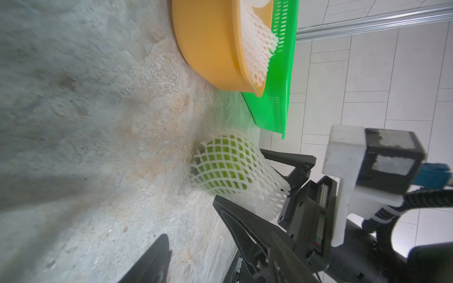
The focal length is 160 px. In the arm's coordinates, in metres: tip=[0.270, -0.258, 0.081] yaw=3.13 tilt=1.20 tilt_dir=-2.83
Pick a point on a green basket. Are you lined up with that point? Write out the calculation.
Green basket: pixel (268, 107)
Spot straight below the gripper: (136, 213)
Offset right in the picture ≈ 0.301 m
Offset up in the picture ≈ 0.092 m
Picture right, in the arm's axes = (cos(yaw), sin(yaw)) = (cos(3.13), sin(3.13)) = (-1.000, 0.012)
Picture up, in the arm's axes = (-sin(yaw), cos(yaw)) = (-0.012, -1.000)
Move = offset right × picture right + offset up × picture up = 0.301 × (-1.000, 0.012) + 0.092 × (-0.012, -1.000) = (-0.302, -0.088) m
New position = tip + move = (0.270, -0.258) + (-0.302, -0.088) = (-0.032, -0.346) m
Length of the move = √((-0.302)² + (-0.088)²) = 0.315 m
Lined up (within 0.02 m)? 0.315 ≥ 0.02, so no
